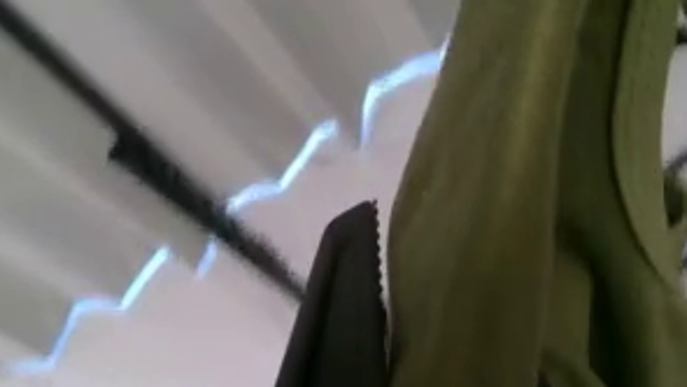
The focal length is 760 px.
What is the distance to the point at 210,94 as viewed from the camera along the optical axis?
1.396 meters

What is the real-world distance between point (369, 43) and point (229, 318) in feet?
1.957

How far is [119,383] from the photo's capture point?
149.2 centimetres

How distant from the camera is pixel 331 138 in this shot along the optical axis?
61.69 inches

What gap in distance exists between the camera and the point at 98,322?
159.4 centimetres

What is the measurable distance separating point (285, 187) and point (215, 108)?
0.241 meters

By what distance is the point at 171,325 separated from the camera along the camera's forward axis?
4.956ft

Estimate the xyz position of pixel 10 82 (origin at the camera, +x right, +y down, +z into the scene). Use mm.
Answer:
(-532, -176, 1207)

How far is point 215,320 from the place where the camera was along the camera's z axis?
1470 mm

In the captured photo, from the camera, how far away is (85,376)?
60.53 inches

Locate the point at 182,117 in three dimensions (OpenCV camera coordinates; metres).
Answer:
(-0.296, -0.137, 1.399)

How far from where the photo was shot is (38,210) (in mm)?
1397

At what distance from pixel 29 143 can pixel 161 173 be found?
74.5 cm

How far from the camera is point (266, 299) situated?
4.723 ft

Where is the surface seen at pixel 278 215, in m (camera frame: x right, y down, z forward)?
(-0.132, 0.047, 1.535)

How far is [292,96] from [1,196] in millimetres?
568
